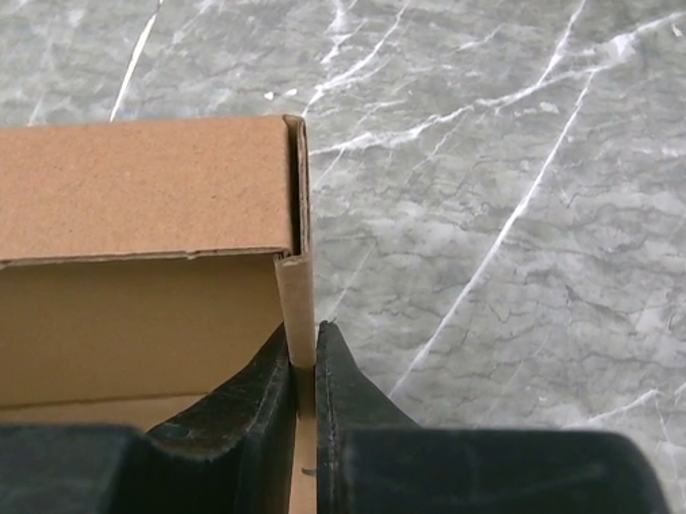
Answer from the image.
**Question:** From the camera's point of view, which is nearer: the surface at column 257, row 118 or the surface at column 394, row 194?
**Answer:** surface at column 257, row 118

**Question:** Judge whether the surface at column 310, row 379 lies more than 20 cm away from the camera.
**Answer:** nope

**Question:** please estimate depth for the surface at column 463, row 392
In centimeters, please. No need to be exact.
**Answer:** 21

**Question:** depth from camera for the surface at column 654, row 4
In centimeters, please. No need to be exact.
**Answer:** 28

**Question:** What's the camera depth reading for the surface at column 436, row 22? In centimeters, please. No need to be exact.
**Answer:** 27

**Question:** Range to the surface at column 501, row 164? In centimeters, please. No need to be exact.
**Answer:** 24

